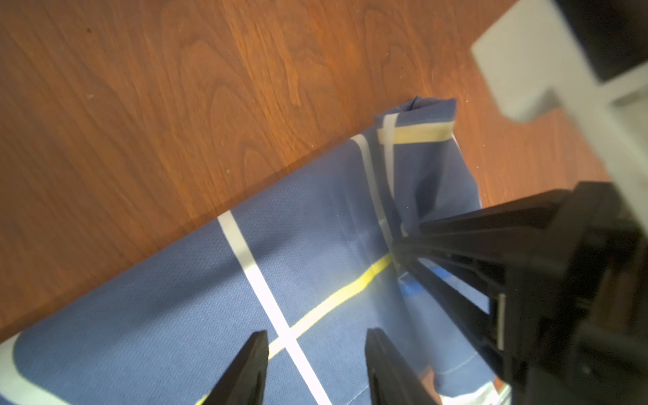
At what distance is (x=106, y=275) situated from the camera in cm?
12.2

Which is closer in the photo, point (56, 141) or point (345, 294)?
point (56, 141)

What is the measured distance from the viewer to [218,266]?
0.141m

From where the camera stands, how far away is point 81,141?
116mm

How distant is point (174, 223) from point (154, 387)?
0.295 ft

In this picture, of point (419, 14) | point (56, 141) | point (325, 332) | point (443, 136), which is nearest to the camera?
point (56, 141)

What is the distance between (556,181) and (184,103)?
0.427m

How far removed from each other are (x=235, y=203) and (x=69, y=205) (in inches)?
3.13

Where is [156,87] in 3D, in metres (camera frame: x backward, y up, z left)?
(-0.127, 0.061, 0.092)

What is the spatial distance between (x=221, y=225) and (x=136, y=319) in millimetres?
65

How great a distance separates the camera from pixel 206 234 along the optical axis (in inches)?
5.46

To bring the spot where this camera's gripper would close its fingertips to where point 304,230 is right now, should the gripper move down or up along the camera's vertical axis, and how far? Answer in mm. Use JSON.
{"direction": "up", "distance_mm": 33}

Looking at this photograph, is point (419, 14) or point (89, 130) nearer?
point (89, 130)

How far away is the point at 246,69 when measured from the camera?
145 millimetres

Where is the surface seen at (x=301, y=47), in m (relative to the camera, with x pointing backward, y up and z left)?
(-0.158, 0.102, 0.013)

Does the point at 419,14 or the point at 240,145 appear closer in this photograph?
the point at 240,145

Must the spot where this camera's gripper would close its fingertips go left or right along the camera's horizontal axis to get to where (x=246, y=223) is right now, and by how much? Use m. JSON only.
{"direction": "left", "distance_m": 0.048}

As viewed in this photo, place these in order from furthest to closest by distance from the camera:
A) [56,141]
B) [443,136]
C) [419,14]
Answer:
[419,14]
[443,136]
[56,141]

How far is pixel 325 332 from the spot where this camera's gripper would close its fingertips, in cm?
8.8

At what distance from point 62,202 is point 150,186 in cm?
3.8

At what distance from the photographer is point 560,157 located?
0.301m

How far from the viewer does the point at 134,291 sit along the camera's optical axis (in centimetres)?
12.6

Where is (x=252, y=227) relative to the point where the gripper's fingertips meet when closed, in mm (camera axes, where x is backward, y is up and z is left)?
(-53, 36, 45)

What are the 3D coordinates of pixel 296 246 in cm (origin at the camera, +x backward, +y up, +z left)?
(-15.9, -2.8, 1.8)

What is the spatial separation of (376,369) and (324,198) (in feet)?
0.345

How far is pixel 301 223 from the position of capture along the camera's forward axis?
6.29 inches

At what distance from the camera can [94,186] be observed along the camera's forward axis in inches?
4.67
